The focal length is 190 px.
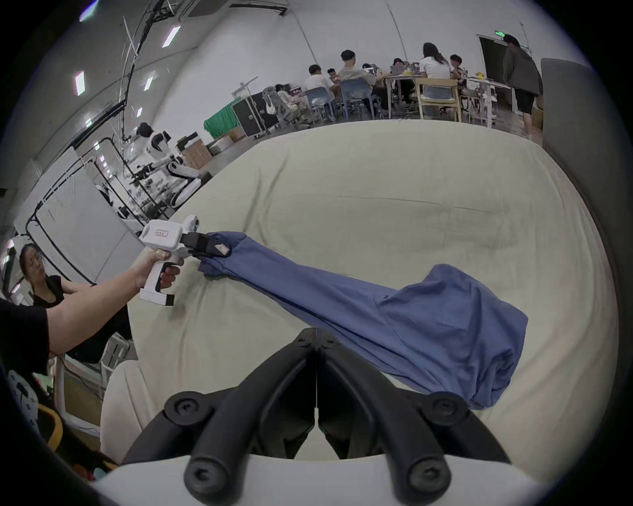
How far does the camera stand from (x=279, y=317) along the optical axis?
0.29 meters

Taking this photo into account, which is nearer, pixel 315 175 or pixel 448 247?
pixel 448 247

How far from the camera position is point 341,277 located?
11.86 inches

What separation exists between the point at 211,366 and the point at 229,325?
8.7cm

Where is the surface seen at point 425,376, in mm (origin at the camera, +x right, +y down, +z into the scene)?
(134, 150, 173)

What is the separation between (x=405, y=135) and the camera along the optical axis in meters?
0.61

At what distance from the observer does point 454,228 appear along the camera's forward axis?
0.29m

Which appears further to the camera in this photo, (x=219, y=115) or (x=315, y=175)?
(x=219, y=115)

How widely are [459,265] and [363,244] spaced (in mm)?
175

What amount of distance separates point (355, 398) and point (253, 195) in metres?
0.67

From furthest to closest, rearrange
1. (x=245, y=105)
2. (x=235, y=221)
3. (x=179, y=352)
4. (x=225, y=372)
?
(x=245, y=105), (x=235, y=221), (x=179, y=352), (x=225, y=372)

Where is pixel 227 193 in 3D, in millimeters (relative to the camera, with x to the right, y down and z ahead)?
(-405, -275, 765)

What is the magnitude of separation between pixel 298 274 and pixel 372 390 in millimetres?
268

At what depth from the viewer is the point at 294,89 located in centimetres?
317.9

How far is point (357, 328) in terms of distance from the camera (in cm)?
23.8

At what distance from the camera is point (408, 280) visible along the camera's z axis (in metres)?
0.27

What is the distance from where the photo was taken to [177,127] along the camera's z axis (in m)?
5.42

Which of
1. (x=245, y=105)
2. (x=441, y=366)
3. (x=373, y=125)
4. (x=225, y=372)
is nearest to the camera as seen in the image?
(x=441, y=366)

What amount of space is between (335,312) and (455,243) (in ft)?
0.78

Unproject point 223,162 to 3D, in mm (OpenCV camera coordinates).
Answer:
(-2469, -2407, 4221)

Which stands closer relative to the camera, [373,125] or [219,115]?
[373,125]

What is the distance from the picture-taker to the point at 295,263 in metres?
0.34

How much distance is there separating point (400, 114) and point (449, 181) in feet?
10.99
